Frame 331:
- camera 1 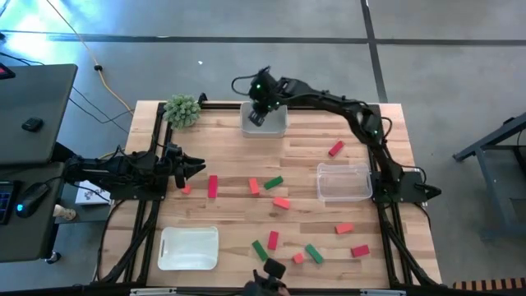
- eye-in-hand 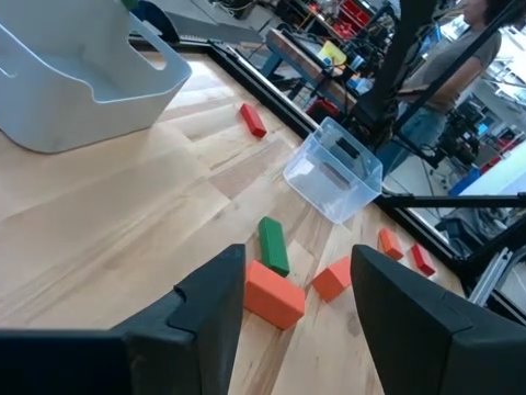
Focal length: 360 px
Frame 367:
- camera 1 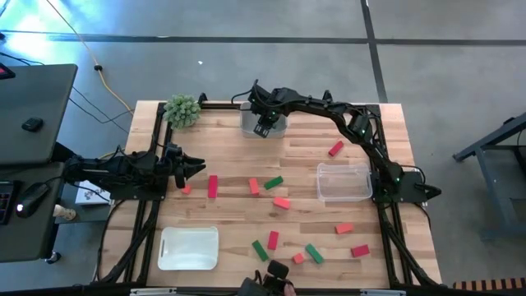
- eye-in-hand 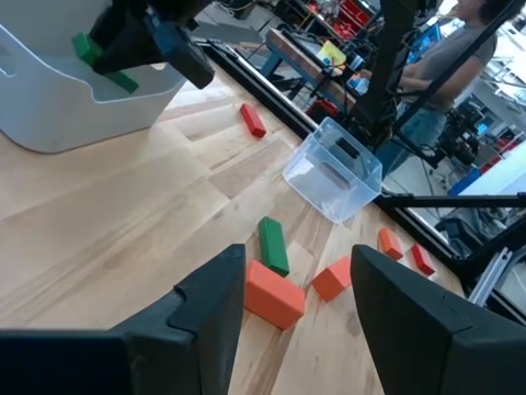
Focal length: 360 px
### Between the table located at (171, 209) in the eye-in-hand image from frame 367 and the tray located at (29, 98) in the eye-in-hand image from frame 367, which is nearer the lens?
The tray

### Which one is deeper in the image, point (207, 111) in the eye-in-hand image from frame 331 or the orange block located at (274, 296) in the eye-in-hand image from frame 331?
Point (207, 111) in the eye-in-hand image from frame 331

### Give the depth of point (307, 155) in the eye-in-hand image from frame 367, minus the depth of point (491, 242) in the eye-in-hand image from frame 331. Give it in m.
-0.187 m

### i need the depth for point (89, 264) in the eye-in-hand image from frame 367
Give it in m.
Around 0.253 m

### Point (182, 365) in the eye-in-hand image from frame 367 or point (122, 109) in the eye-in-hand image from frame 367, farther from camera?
Point (122, 109) in the eye-in-hand image from frame 367

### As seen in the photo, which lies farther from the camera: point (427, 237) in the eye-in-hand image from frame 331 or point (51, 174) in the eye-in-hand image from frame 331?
Point (427, 237) in the eye-in-hand image from frame 331

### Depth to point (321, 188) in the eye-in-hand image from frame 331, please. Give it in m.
Around 0.536 m

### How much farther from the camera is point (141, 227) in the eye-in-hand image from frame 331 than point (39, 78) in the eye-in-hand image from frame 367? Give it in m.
0.059 m

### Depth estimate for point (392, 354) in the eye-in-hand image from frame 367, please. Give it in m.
Around 0.079 m

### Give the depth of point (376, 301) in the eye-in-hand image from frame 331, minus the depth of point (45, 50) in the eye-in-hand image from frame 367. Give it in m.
-0.300 m

